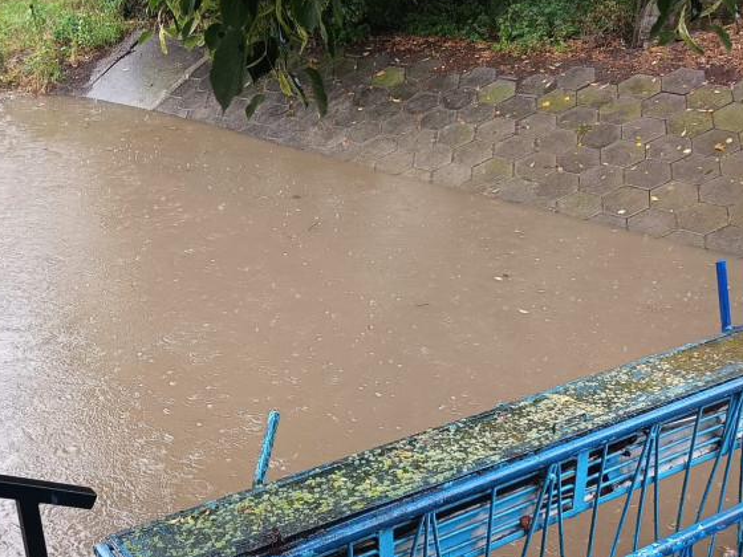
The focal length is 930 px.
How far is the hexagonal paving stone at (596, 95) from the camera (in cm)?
828.9
